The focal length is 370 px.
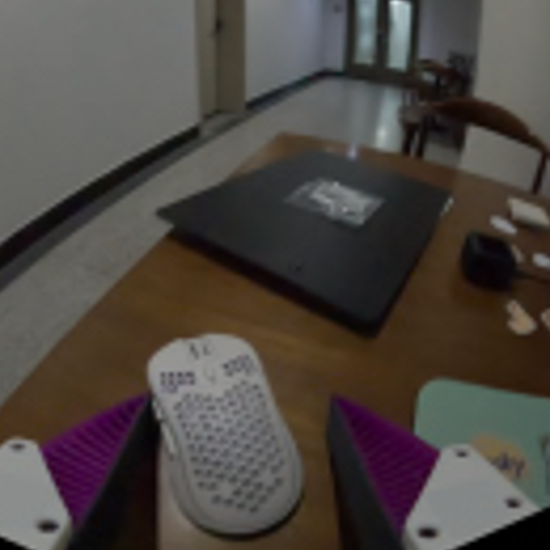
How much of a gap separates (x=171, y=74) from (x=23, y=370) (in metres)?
2.179

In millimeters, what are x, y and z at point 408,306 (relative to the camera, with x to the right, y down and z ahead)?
(109, 26, 289)

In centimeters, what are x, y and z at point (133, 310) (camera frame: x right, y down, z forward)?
(-10.7, 2.8, 26.6)

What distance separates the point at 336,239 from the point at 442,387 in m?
0.166

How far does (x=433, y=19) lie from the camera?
16.058 feet

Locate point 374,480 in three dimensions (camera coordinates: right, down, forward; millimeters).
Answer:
(31, 61, 96)

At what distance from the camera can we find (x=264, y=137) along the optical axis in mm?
3048

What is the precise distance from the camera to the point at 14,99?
3.994ft

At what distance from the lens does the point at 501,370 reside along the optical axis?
236 millimetres

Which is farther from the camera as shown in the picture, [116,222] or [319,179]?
[116,222]

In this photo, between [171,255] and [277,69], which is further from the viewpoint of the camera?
[277,69]

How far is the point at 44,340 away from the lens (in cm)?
116.9

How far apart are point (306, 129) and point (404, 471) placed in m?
3.549

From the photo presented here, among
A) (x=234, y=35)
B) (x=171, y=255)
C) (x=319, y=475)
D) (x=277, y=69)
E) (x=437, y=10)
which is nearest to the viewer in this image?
(x=319, y=475)

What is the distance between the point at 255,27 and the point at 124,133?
88.40 inches

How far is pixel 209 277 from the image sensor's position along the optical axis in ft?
1.003

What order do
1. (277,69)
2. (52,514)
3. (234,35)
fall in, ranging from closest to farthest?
(52,514), (234,35), (277,69)

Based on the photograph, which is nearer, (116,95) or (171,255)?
(171,255)

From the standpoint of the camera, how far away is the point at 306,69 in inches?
208.56

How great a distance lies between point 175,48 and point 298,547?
281.7 cm

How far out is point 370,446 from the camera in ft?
0.381

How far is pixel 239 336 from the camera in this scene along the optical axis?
0.255 m

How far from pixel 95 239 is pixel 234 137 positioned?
174.9 cm
